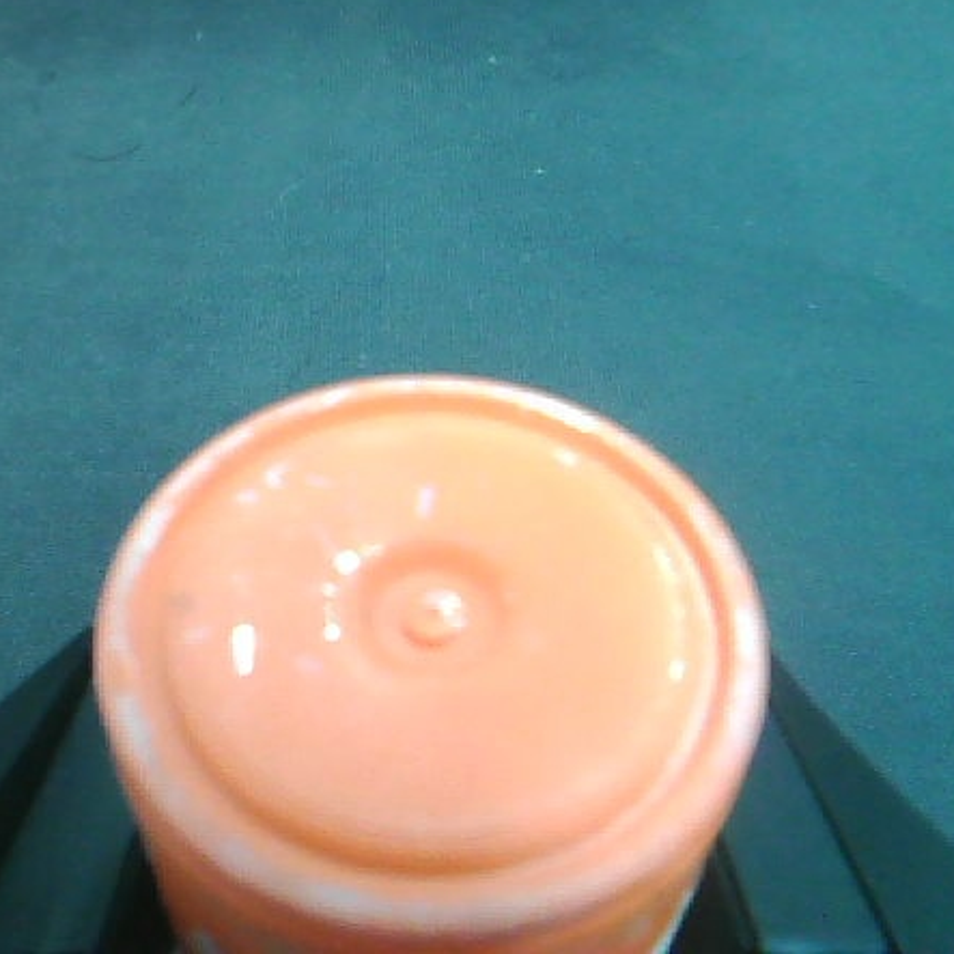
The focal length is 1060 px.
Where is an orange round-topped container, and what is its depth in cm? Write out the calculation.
Location: (433, 636)
Endpoints: (97, 665), (765, 665)
Size in the image = 765 - 97 = 668 px
Actual size ~ 4.9 cm
Distance = focal length * actual size / size in the image = 1060 * 4.9 / 668 = 7.8 cm
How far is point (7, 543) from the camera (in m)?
0.45
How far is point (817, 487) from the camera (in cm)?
46.4
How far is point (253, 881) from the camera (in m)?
0.07
